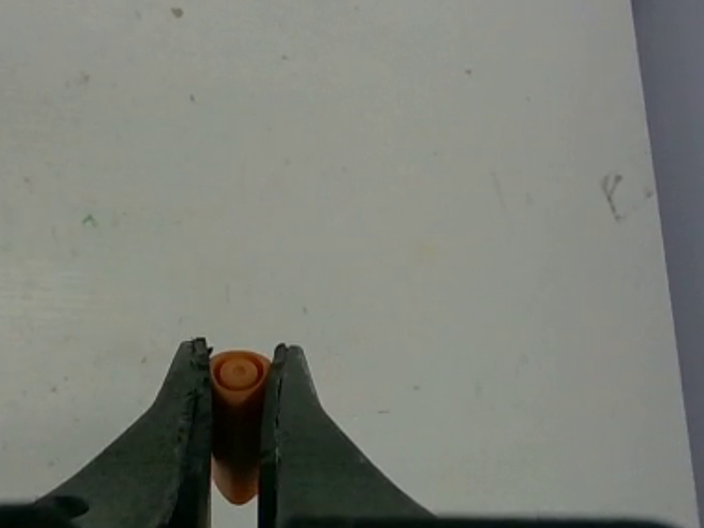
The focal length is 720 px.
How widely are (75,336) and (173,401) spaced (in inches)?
8.81

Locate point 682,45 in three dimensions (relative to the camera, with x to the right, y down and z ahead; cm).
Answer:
(33.8, -22.4, 75.4)

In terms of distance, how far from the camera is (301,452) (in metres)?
0.092

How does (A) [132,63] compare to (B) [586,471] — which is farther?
(B) [586,471]

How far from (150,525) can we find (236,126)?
33.8cm

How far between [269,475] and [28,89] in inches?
11.12

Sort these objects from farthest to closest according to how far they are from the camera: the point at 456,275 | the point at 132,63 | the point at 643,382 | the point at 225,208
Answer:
the point at 643,382
the point at 456,275
the point at 225,208
the point at 132,63

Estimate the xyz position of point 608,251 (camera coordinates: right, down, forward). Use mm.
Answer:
(221, -12, 641)

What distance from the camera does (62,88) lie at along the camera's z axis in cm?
32.2

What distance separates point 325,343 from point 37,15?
0.224 meters

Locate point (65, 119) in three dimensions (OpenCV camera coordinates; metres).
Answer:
(-0.132, -0.067, 0.322)

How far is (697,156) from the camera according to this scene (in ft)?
2.422

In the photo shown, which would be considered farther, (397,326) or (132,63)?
(397,326)

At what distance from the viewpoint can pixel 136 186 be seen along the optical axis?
341 mm

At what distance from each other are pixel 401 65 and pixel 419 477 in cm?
26.7

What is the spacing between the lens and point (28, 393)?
295mm

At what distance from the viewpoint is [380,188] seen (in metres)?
0.458

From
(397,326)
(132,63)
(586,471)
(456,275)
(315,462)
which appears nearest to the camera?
(315,462)

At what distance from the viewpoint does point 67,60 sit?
1.068ft

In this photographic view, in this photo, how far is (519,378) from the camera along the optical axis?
0.528 m

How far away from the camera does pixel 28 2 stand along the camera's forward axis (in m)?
0.316

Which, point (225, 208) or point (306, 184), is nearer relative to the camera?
point (225, 208)

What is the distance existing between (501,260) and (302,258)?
18.5 centimetres
